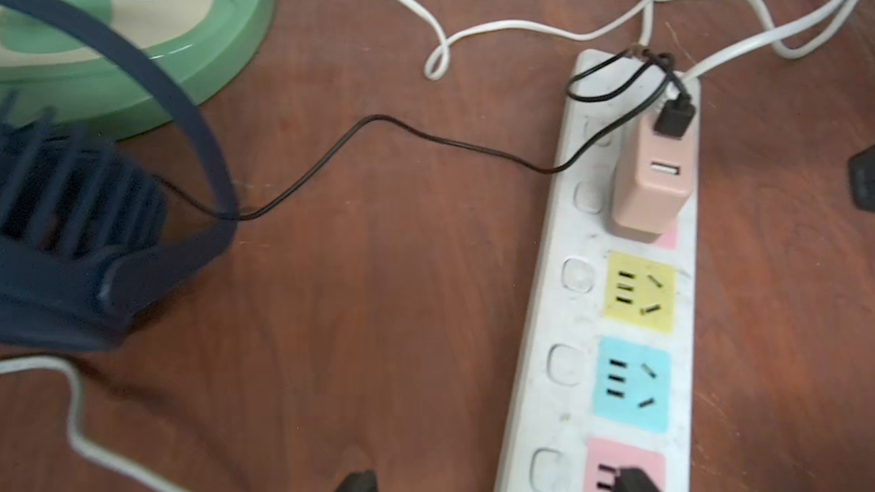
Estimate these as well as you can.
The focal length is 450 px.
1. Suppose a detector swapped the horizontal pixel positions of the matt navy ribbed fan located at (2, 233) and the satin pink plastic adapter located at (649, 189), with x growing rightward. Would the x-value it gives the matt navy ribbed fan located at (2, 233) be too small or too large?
too large
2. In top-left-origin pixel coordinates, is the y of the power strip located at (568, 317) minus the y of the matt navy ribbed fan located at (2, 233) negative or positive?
positive
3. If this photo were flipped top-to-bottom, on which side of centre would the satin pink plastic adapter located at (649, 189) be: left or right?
right
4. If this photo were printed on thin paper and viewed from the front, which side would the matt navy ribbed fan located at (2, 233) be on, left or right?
left
